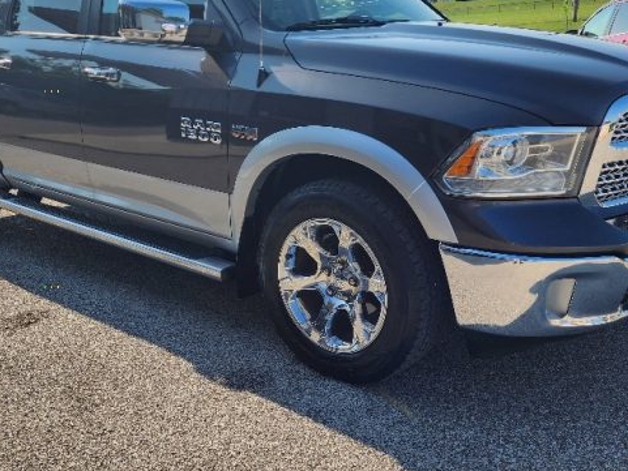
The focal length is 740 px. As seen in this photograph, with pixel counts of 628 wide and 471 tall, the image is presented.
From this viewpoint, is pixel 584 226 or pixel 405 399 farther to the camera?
pixel 405 399

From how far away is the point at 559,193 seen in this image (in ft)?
8.77

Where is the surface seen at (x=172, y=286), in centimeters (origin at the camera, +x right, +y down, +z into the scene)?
(-85, 31, 447)

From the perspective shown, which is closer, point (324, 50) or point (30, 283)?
point (324, 50)

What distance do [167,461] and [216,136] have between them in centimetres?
146

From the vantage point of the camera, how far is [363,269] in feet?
10.1

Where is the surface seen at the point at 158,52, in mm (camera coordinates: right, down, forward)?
(-767, -903, 3628)

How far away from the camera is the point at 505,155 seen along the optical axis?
2.64 metres

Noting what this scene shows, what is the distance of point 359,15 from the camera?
382 centimetres

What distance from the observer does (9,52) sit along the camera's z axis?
4.49 m

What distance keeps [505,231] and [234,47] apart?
1520mm

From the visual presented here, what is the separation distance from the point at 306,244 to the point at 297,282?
0.19 meters

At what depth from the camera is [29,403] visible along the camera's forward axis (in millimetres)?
3099

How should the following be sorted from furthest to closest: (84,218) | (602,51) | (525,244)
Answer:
(84,218) > (602,51) > (525,244)

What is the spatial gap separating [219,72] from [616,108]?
1.70m

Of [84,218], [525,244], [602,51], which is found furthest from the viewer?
[84,218]

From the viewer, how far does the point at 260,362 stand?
137 inches

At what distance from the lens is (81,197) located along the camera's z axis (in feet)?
14.1

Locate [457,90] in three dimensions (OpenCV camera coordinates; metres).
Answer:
(0.53, -0.53, 2.72)

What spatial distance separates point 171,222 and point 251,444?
1.38m

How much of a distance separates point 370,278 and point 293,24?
129 centimetres

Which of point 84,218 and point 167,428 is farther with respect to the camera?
point 84,218

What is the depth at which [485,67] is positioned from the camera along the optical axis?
279 cm
